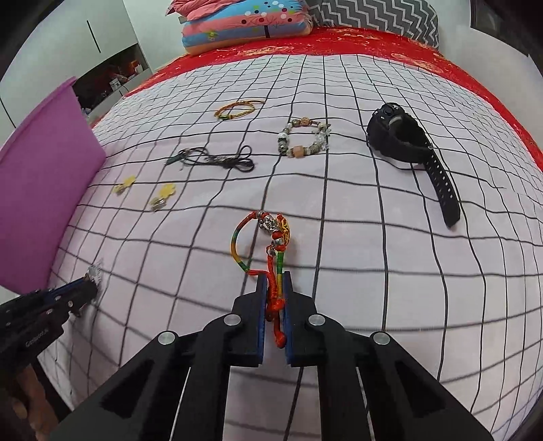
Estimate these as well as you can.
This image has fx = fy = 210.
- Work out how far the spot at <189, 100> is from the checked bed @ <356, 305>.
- 44.0 cm
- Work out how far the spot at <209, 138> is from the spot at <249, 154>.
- 7.1 cm
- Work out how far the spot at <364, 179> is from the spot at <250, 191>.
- 10.0 cm
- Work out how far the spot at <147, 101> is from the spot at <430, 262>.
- 66.6 cm
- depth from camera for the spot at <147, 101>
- 41.4 cm
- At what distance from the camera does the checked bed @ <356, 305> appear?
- 11.9 cm
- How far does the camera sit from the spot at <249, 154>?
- 20.7 cm
